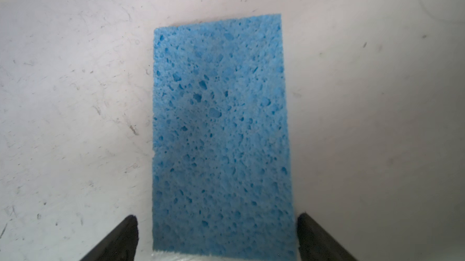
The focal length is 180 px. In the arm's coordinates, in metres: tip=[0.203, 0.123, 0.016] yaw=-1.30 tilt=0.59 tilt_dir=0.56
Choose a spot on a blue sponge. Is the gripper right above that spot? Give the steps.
Blue sponge: at (224, 195)
Where the gripper would land: (215, 223)
Error right in the image ≈ 0.005 m
Error up in the image ≈ 0.015 m
Image right, in the arm's axes = (cos(yaw), sin(yaw)) = (cos(-1.30), sin(-1.30)) = (0.267, -0.964)
Image up, in the arm's axes = (-sin(yaw), cos(yaw)) = (0.964, 0.267)
Move = error right · image right + error up · image up = 0.005 · (0.267, -0.964) + 0.015 · (0.964, 0.267) = (0.016, -0.001) m
Target = tip + move = (0.203, 0.123) + (0.016, -0.001) = (0.219, 0.122) m
Length of the move = √(0.016² + (-0.001)²) = 0.016 m
Lined up (within 0.02 m)? 0.016 < 0.02, so yes
